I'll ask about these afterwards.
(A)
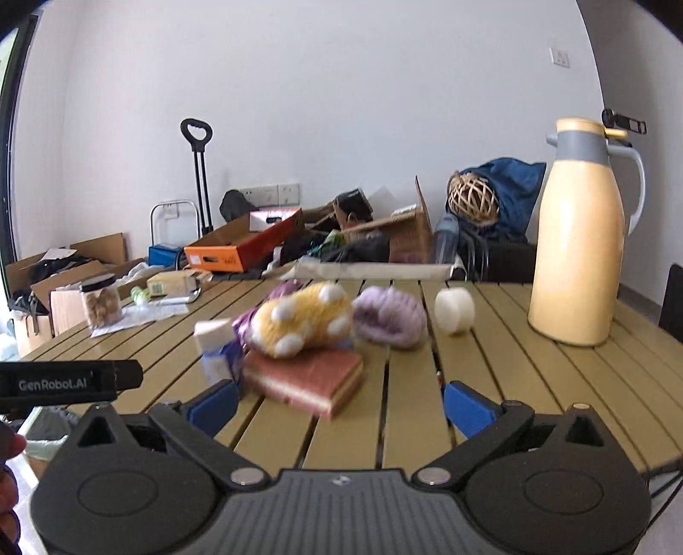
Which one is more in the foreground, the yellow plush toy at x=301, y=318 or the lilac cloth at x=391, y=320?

The nearer to the camera, of the yellow plush toy at x=301, y=318 and the lilac cloth at x=391, y=320, is the yellow plush toy.

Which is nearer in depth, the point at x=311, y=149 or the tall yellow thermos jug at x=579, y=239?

The point at x=311, y=149 and the tall yellow thermos jug at x=579, y=239 differ in depth, and the closer of them is the tall yellow thermos jug at x=579, y=239.

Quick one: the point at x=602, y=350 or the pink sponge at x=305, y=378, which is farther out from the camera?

Comparing how far the pink sponge at x=305, y=378 and the point at x=602, y=350 are from the camera, the farther is the point at x=602, y=350.

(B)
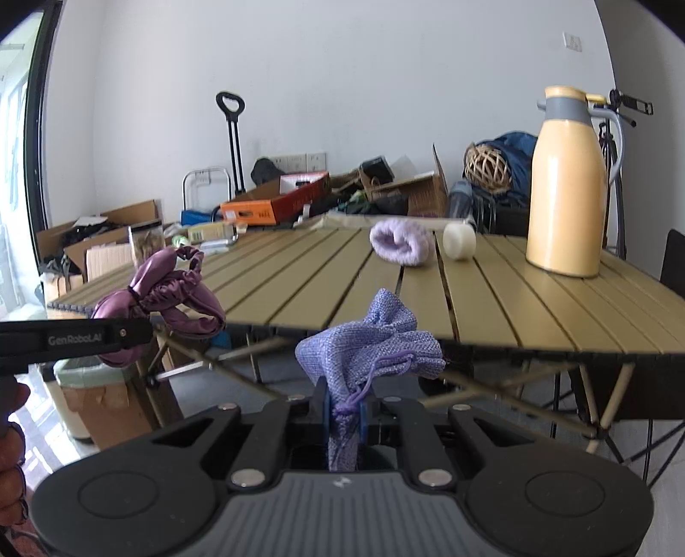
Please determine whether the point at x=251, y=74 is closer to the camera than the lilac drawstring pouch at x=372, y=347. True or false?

False.

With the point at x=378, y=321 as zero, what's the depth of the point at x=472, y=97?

With the point at x=378, y=321 set to zero depth, the point at x=472, y=97 sits at 33.3 inches.

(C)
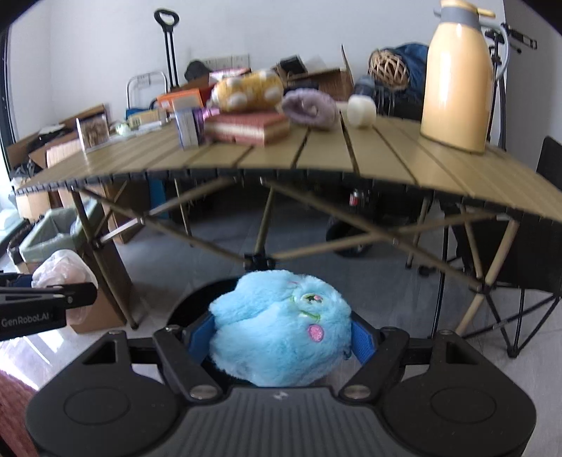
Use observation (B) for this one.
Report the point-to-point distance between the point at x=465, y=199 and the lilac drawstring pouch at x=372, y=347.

The vector from the point at x=465, y=199 to the lilac drawstring pouch at x=372, y=347 has a length of 33.5 inches.

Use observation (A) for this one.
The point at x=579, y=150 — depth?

Looking through the camera, the point at x=579, y=150 is about 11.7 inches away.

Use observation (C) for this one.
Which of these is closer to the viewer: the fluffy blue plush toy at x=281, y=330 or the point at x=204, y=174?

Of the fluffy blue plush toy at x=281, y=330 and the point at x=204, y=174, the lower depth value goes to the fluffy blue plush toy at x=281, y=330.

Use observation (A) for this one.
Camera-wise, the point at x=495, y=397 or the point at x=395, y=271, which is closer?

For the point at x=495, y=397 versus the point at x=395, y=271, closer to the camera is the point at x=495, y=397.

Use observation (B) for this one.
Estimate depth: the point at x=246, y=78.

Relative to the camera, the point at x=246, y=78 sits at a depth of 45.3 inches.

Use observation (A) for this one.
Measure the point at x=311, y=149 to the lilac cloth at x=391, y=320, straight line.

The lilac cloth at x=391, y=320 lies at a distance from the point at x=311, y=149 of about 39.7 inches.

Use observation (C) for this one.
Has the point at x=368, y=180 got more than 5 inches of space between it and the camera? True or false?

True.

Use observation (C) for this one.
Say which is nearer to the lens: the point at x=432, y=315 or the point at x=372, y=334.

Checking the point at x=432, y=315 against the point at x=372, y=334, the one with less depth is the point at x=372, y=334.

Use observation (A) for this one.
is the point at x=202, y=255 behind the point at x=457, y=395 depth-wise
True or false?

True.

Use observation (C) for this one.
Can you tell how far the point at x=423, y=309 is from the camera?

The range from the camera to the point at x=423, y=309 is 28.0 inches.

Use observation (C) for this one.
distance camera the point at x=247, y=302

The point at x=247, y=302 appears at a camera distance of 5.1 inches.

